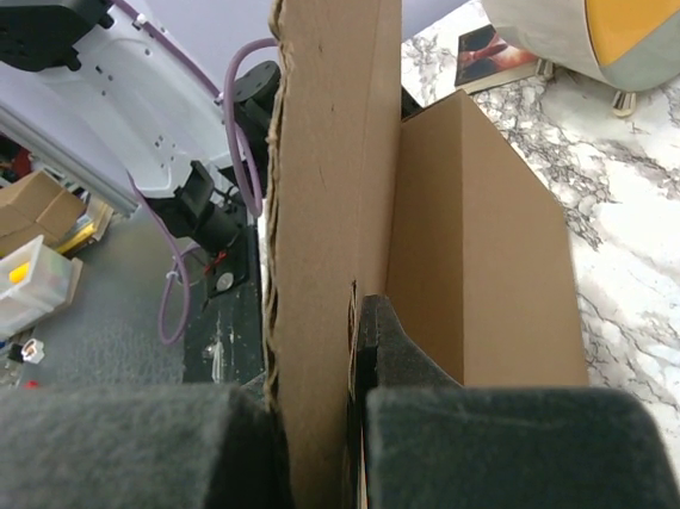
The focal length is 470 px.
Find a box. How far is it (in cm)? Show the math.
Pixel: (38, 206)
Endpoints: (30, 174), (45, 244)
Span in the image = sqrt((45 - 30)**2 + (244 - 174)**2) = 72 px
Real span ~ 13.2 cm
Distance = focal length * real span / span in the image = 470 * 13.2 / 72 = 86.2 cm
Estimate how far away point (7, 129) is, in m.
0.77
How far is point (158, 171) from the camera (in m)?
0.57
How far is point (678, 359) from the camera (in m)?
0.36
